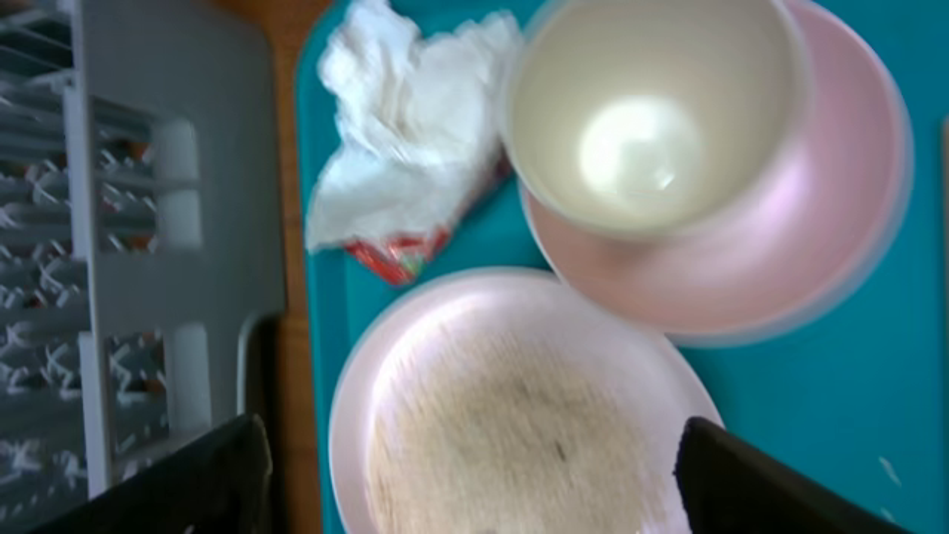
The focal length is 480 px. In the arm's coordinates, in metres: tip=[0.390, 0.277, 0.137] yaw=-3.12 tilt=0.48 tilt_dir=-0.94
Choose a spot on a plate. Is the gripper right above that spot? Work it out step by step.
Plate: pixel (519, 416)
Spot straight below the gripper: (552, 332)
Gap right in the image ~ -0.016 m
Gap up in the image ~ -0.042 m
Image right, in the arm's axes = (cos(yaw), sin(yaw)) = (cos(-3.12), sin(-3.12)) = (-1.000, -0.022)
Image up, in the arm's axes = (-sin(yaw), cos(yaw)) = (0.022, -1.000)
Move = gap right * image right + gap up * image up = -0.016 * (-1.000, -0.022) + (-0.042) * (0.022, -1.000) = (0.015, 0.042) m
Goal = tip + move = (0.390, 0.277) + (0.015, 0.042) = (0.405, 0.319) m
Distance to move = sqrt(0.015**2 + 0.042**2) = 0.045 m
Lined up (within 0.02 m)? 0.045 >= 0.02, so no
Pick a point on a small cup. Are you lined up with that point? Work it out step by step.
Small cup: pixel (645, 110)
Spot straight below the gripper: (552, 332)
Gap right in the image ~ 0.038 m
Gap up in the image ~ 0.095 m
Image right, in the arm's axes = (cos(yaw), sin(yaw)) = (cos(-3.12), sin(-3.12)) = (-1.000, -0.022)
Image up, in the arm's axes = (-sin(yaw), cos(yaw)) = (0.022, -1.000)
Move = gap right * image right + gap up * image up = 0.038 * (-1.000, -0.022) + 0.095 * (0.022, -1.000) = (-0.036, -0.096) m
Goal = tip + move = (0.390, 0.277) + (-0.036, -0.096) = (0.354, 0.181) m
Distance to move = sqrt((-0.036)**2 + (-0.096)**2) = 0.103 m
Lined up (within 0.02 m)? 0.103 >= 0.02, so no
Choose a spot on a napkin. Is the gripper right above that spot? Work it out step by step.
Napkin: pixel (408, 119)
Spot straight below the gripper: (552, 332)
Gap right in the image ~ -0.066 m
Gap up in the image ~ 0.097 m
Image right, in the arm's axes = (cos(yaw), sin(yaw)) = (cos(-3.12), sin(-3.12)) = (-1.000, -0.022)
Image up, in the arm's axes = (-sin(yaw), cos(yaw)) = (0.022, -1.000)
Move = gap right * image right + gap up * image up = -0.066 * (-1.000, -0.022) + 0.097 * (0.022, -1.000) = (0.068, -0.096) m
Goal = tip + move = (0.390, 0.277) + (0.068, -0.096) = (0.458, 0.181) m
Distance to move = sqrt(0.068**2 + (-0.096)**2) = 0.118 m
Lined up (within 0.02 m)? 0.118 >= 0.02, so no
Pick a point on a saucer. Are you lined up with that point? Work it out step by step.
Saucer: pixel (831, 223)
Spot straight below the gripper: (552, 332)
Gap right in the image ~ 0.095 m
Gap up in the image ~ 0.047 m
Image right, in the arm's axes = (cos(yaw), sin(yaw)) = (cos(-3.12), sin(-3.12)) = (-1.000, -0.022)
Image up, in the arm's axes = (-sin(yaw), cos(yaw)) = (0.022, -1.000)
Move = gap right * image right + gap up * image up = 0.095 * (-1.000, -0.022) + 0.047 * (0.022, -1.000) = (-0.094, -0.049) m
Goal = tip + move = (0.390, 0.277) + (-0.094, -0.049) = (0.296, 0.228) m
Distance to move = sqrt((-0.094)**2 + (-0.049)**2) = 0.106 m
Lined up (within 0.02 m)? 0.106 >= 0.02, so no
